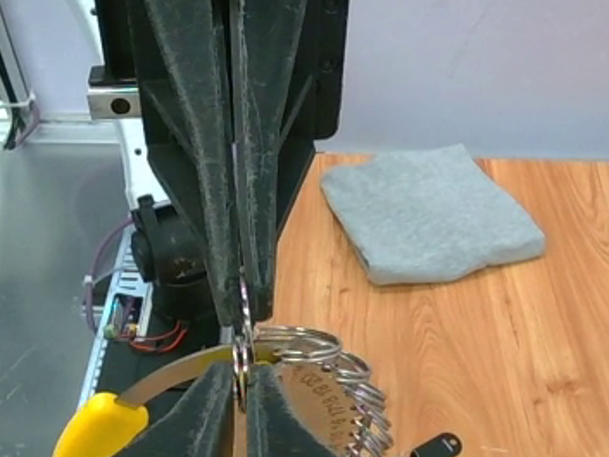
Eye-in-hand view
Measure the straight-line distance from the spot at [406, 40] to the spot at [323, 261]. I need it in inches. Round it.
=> 11 in
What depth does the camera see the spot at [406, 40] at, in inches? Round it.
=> 31 in
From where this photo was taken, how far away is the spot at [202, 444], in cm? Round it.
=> 9 cm
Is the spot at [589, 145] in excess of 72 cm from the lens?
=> Yes
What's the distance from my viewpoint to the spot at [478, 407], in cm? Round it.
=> 59 cm
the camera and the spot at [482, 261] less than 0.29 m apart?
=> No
